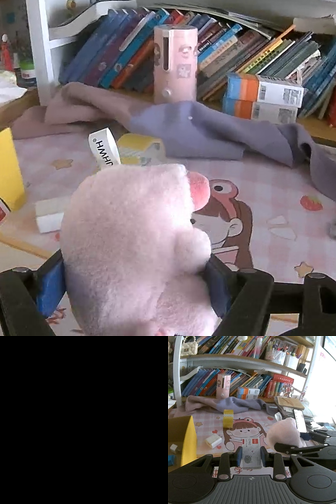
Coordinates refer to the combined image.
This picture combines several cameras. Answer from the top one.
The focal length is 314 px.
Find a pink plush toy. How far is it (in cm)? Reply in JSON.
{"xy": [139, 238], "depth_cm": 11.4}
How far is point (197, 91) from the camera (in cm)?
62.0
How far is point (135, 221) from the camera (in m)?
0.116
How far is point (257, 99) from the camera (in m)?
0.535
